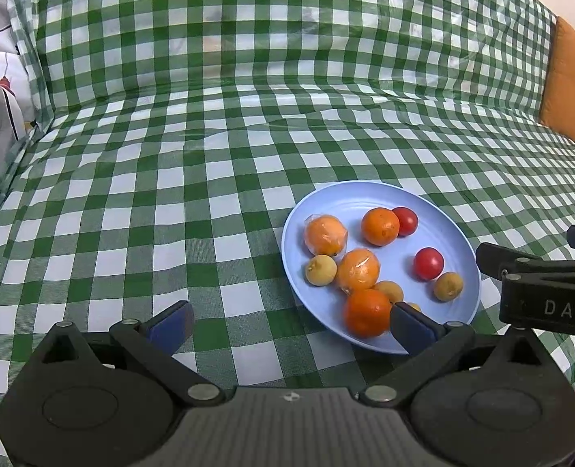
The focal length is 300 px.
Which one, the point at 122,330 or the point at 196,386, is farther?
the point at 122,330

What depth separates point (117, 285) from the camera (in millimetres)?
236

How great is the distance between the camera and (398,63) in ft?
1.790

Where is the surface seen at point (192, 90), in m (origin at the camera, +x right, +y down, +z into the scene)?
(-0.172, -0.256, 0.479)

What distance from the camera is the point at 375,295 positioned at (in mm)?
221

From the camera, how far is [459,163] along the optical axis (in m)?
0.414

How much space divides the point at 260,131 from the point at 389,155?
0.610 ft

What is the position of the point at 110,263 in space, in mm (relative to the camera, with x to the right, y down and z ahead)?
(-167, 29, 249)

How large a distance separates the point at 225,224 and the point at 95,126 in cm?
31.7

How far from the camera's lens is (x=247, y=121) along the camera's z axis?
42.9 cm

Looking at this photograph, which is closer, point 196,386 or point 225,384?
point 196,386

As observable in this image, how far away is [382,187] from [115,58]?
488mm

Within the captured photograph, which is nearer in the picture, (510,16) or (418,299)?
(418,299)

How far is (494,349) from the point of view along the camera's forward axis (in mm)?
67

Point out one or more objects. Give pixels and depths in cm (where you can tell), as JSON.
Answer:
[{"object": "light blue plate", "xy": [383, 200]}, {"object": "checked cloth", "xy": [180, 163], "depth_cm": 35.1}]

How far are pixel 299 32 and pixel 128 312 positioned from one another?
525 mm

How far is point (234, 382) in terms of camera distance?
195 mm

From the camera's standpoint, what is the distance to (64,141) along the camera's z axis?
0.367 m
